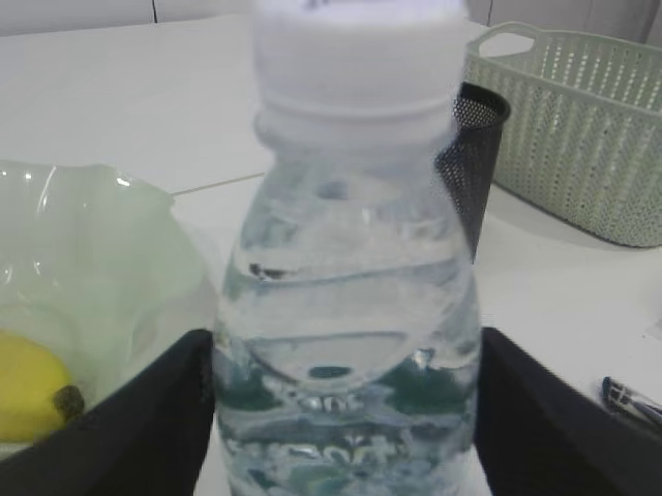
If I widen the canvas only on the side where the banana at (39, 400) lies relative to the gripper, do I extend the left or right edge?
Left.

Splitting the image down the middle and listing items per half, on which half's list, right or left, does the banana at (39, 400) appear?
Left.

